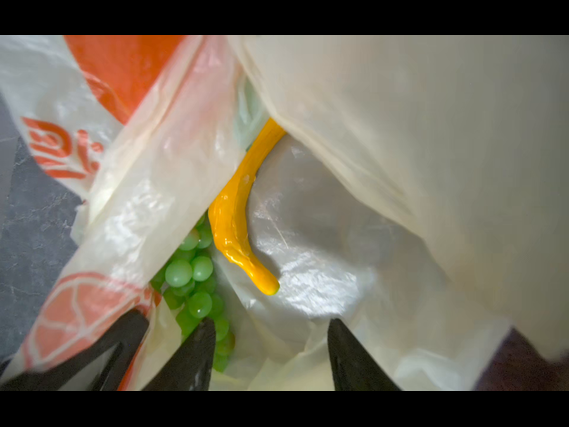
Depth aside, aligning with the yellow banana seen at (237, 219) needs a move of 2.6 cm to the left and 1.1 cm up.
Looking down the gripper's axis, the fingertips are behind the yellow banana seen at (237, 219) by 8.0 cm.
